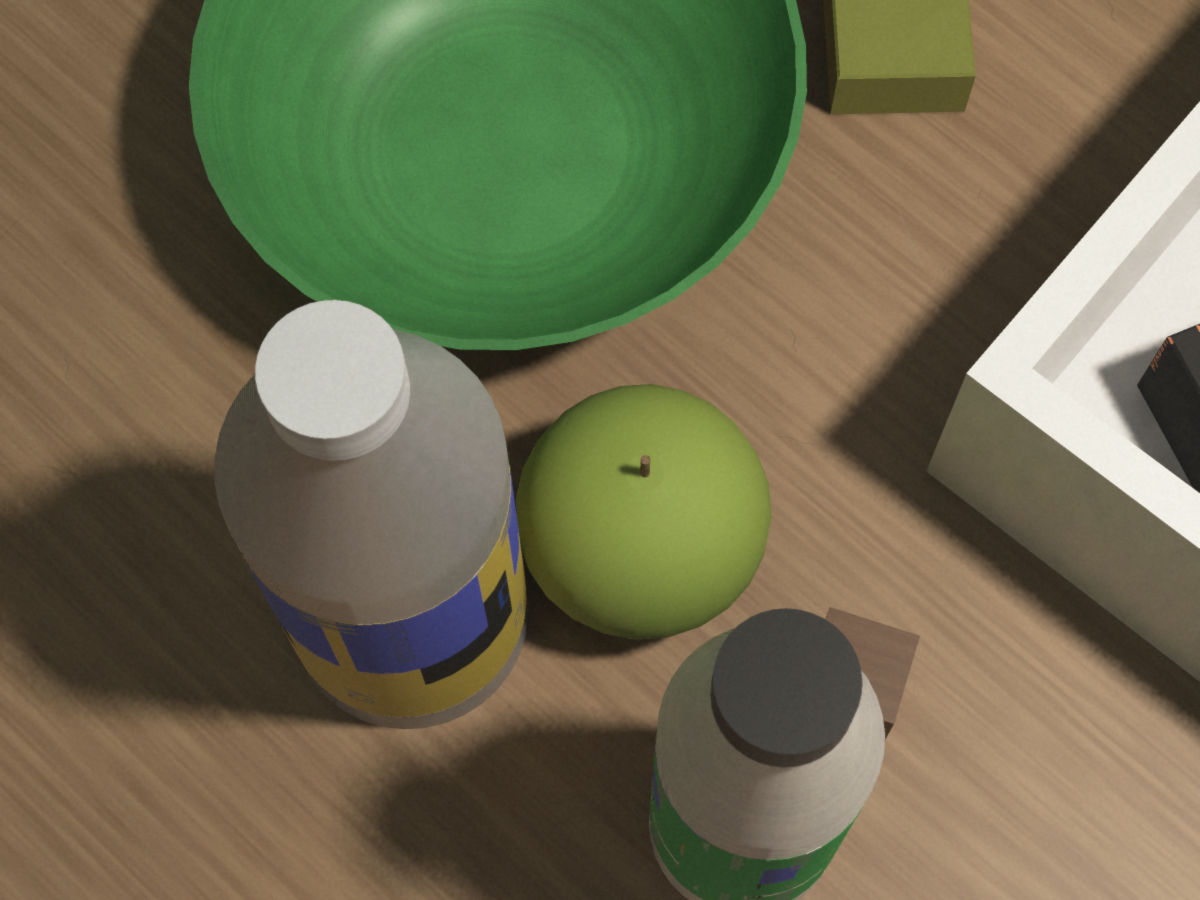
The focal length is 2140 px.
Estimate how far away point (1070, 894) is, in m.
0.573
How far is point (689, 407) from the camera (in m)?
0.563
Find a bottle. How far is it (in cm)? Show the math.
Position in the image: (762, 759)
Edges: (655, 746), (880, 766)
Span in pixels = sqrt((880 - 655)^2 + (766 - 746)^2) = 226 px
Real span ≈ 4.9 cm
Depth = focal length * real span / span in pixels = 2140 * 4.9 / 226 = 46.4 cm
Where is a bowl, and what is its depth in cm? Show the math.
Position in the image: (497, 151)
Edges: (207, 175), (784, 175)
Span in pixels = 784 - 207 = 577 px
Real span ≈ 16.0 cm
Depth = focal length * real span / span in pixels = 2140 * 16.0 / 577 = 59.3 cm
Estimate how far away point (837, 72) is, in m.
0.634
